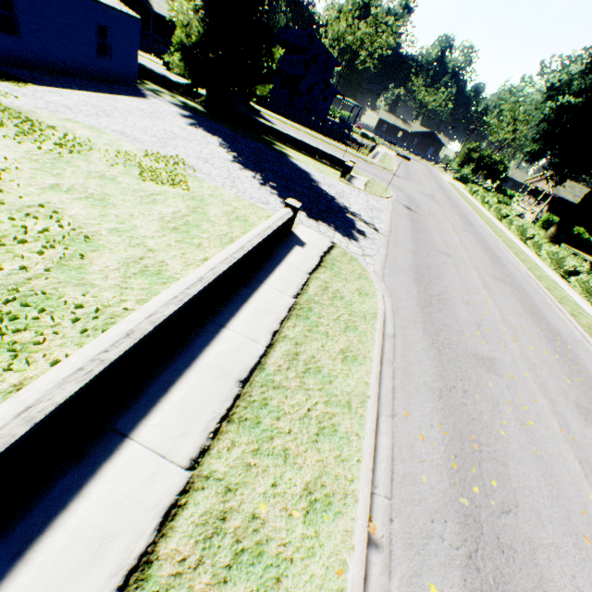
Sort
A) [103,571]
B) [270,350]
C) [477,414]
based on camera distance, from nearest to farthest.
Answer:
1. [103,571]
2. [270,350]
3. [477,414]

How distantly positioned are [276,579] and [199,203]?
28.5 ft

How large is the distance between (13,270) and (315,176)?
50.9ft

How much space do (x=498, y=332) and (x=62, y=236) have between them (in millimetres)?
11659

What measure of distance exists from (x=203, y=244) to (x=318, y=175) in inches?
505

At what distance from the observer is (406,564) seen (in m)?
3.43

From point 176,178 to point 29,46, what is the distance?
11.9 m

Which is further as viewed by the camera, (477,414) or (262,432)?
(477,414)

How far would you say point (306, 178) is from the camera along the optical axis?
642 inches

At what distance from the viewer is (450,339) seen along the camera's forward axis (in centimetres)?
792

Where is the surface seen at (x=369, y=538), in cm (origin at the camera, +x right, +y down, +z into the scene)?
(87, 288, 351)

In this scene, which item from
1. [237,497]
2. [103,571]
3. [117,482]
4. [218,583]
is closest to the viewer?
[103,571]

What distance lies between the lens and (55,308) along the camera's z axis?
14.4 feet

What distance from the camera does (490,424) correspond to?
230 inches

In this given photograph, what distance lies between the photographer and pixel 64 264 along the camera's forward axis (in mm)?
5055

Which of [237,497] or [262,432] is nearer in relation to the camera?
[237,497]

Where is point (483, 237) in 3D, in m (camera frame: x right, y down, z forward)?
(13.61, -4.27, 21.50)

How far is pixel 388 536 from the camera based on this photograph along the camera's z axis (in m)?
3.59

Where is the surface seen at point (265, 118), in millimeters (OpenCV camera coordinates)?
(-3067, -17532, 29297)

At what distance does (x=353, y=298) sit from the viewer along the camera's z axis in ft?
24.9

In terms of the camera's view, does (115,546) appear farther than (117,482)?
No

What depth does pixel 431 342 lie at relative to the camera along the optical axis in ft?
24.5

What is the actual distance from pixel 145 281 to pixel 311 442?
404cm
